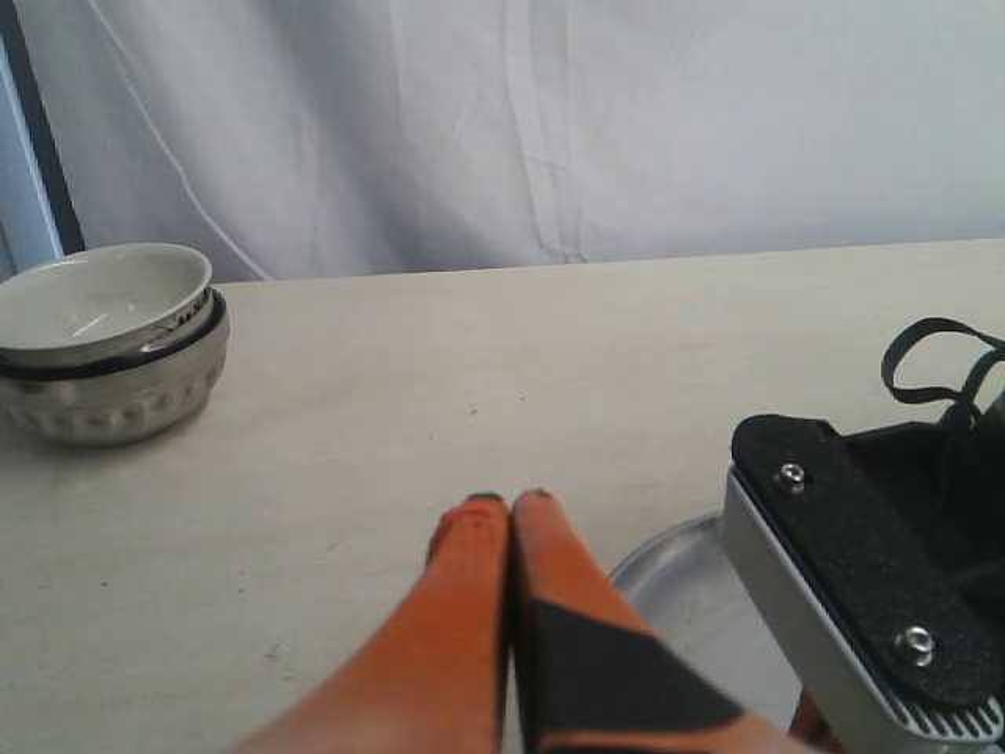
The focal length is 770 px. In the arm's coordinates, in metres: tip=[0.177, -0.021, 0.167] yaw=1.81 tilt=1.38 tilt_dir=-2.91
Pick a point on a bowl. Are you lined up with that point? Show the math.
Bowl: pixel (102, 299)
Going straight down, the gripper lands: below the picture
Offset right in the picture ≈ -0.243 m
Offset up in the picture ≈ 0.343 m
Picture right, in the arm's axes = (cos(yaw), sin(yaw)) = (cos(1.81), sin(1.81)) = (-0.237, 0.972)
Picture up, in the arm's axes = (-sin(yaw), cos(yaw)) = (-0.972, -0.237)
Move = offset right × picture right + offset up × picture up = -0.243 × (-0.237, 0.972) + 0.343 × (-0.972, -0.237) = (-0.276, -0.317) m
Target = tip + move = (0.177, -0.021) + (-0.276, -0.317) = (-0.099, -0.338) m
Length of the move = √((-0.276)² + (-0.317)²) = 0.420 m
Lined up (within 0.02 m)? 0.420 ≥ 0.02, so no
